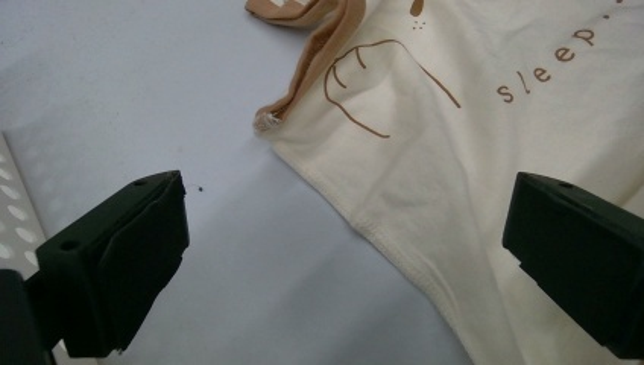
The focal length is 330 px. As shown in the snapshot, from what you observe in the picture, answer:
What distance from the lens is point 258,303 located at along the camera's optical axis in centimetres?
12.8

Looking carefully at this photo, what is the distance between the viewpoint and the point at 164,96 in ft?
0.61

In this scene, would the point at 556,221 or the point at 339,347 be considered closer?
the point at 556,221

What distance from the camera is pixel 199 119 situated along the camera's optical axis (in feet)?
0.58

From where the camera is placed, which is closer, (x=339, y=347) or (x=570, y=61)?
(x=339, y=347)

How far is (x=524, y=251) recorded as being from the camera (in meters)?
0.08

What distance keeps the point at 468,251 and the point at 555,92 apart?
0.09 meters

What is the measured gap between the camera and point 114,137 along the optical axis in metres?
0.18

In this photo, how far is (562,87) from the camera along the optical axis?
14.6cm

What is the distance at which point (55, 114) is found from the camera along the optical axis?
7.69 inches

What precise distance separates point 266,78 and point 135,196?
12.1 cm

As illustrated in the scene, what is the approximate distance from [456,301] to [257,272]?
76 mm

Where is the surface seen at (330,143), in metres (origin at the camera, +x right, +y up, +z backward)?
(0.005, 0.018, -0.152)

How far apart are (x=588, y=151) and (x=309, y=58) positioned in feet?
0.43

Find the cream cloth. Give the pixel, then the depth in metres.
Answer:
(426, 175), 0.138 metres

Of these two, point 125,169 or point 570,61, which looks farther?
point 125,169

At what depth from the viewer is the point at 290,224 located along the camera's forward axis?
5.51 inches

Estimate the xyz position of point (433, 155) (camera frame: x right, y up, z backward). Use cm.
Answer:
(4.9, 1.1, -14.1)
